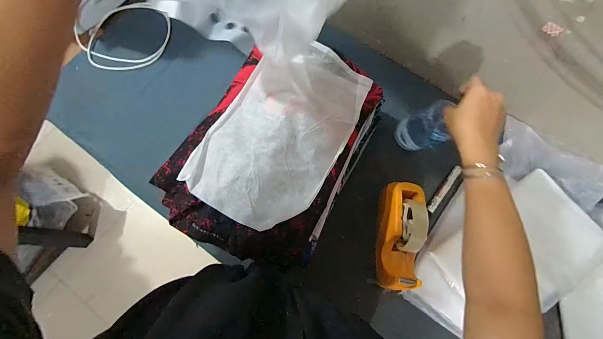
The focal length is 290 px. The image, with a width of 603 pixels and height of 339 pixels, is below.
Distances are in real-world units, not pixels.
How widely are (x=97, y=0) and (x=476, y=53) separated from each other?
902mm

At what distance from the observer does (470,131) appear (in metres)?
0.392

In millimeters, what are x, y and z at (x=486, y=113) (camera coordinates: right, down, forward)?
(251, -76, 391)

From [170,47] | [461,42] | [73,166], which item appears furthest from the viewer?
[73,166]

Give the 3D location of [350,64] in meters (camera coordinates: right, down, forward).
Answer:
(0.085, -0.181, 0.499)

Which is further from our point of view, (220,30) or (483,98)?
(220,30)

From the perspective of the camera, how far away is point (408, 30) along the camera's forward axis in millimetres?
605

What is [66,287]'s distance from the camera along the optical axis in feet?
4.089

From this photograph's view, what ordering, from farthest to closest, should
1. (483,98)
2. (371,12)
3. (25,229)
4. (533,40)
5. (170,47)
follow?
(25,229)
(170,47)
(371,12)
(533,40)
(483,98)

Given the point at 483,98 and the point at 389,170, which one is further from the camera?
the point at 389,170

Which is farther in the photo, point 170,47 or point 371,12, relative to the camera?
point 170,47

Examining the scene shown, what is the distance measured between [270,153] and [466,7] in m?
0.431

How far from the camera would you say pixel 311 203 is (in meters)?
0.425

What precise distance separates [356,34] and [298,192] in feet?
1.473

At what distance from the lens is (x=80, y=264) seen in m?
1.279

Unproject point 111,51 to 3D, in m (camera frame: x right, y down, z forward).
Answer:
(-0.501, -0.310, 0.761)

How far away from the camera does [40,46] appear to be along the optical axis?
0.701 ft

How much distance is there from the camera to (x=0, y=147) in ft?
0.723

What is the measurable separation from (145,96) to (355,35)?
0.529 m

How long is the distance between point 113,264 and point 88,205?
0.318 metres

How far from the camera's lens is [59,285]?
4.047 feet

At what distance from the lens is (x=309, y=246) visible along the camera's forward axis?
447mm

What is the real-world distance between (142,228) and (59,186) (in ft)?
1.221
